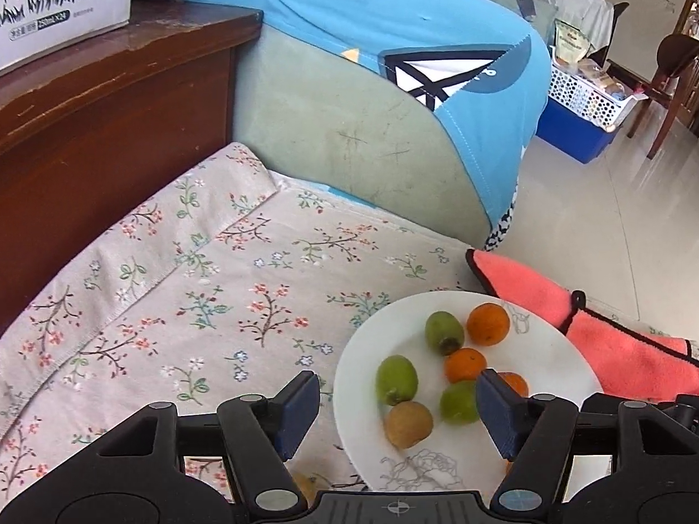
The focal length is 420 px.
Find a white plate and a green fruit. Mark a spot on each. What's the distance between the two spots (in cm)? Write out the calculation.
White plate: pixel (459, 458), depth ≈ 24.8 cm
Green fruit: pixel (397, 377), depth ≈ 25.8 cm
Gap across the image ≈ 6.6 cm
Depth gap = 25.8 - 24.8 = 1.0 cm
Distance = √(gap across the image² + depth gap²) = √(6.6² + 1.0²) = 6.7 cm
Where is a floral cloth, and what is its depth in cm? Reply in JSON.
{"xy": [243, 277], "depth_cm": 32.3}
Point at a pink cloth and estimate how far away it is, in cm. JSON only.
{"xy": [632, 365], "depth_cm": 31.2}
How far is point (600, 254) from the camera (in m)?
1.127
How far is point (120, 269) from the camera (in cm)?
26.8
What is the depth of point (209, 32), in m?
0.282
